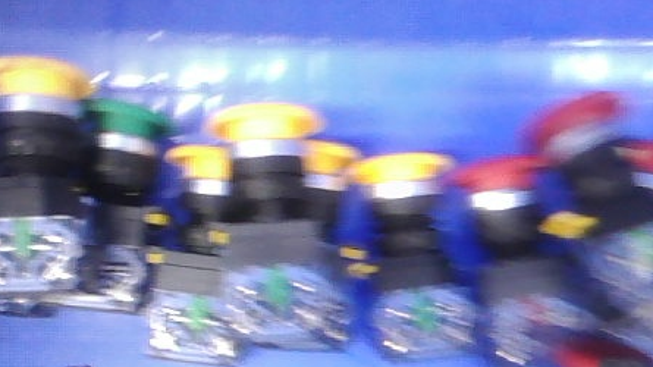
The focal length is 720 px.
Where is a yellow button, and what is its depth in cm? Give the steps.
Pixel: (2, 75)
Opposite edges: (31, 92), (33, 55)
Apparent size = √((33 - 31)² + (92 - 55)²) = 37 px
Physical size ≈ 1.2 cm
Depth = focal length × physical size / apparent size = 720 × 1.2 / 37 = 23.4 cm
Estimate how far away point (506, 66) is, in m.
0.303
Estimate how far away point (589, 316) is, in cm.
25.6
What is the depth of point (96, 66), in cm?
30.1
